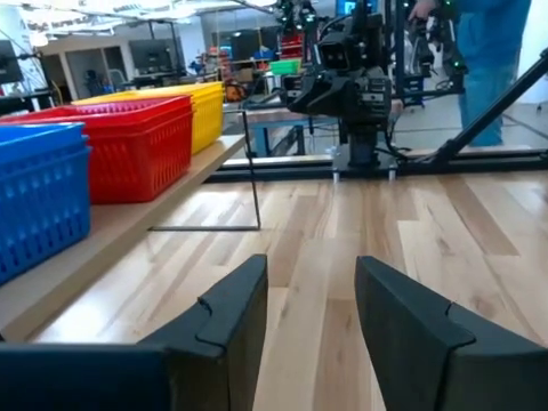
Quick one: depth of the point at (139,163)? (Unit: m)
Approximately 0.286 m.
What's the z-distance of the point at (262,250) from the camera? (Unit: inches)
Approximately 20.3 in.
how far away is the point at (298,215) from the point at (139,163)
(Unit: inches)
Approximately 14.1 in.
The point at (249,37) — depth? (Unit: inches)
Approximately 150.2 in.
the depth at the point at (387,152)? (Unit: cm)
Approximately 74.0 cm.
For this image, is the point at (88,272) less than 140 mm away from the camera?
Nope.
